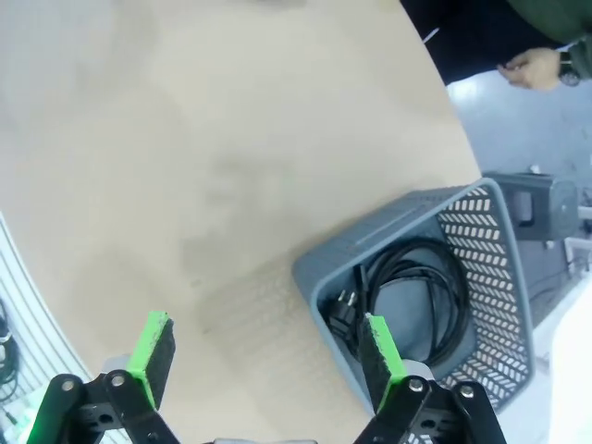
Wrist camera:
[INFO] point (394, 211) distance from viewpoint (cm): 35.6
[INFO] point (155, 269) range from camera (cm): 35.2
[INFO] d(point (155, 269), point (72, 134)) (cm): 18.6
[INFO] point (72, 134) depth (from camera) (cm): 31.4
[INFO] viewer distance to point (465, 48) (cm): 60.7
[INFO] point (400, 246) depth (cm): 39.0
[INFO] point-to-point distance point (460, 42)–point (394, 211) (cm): 53.9
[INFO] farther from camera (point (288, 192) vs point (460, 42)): point (460, 42)
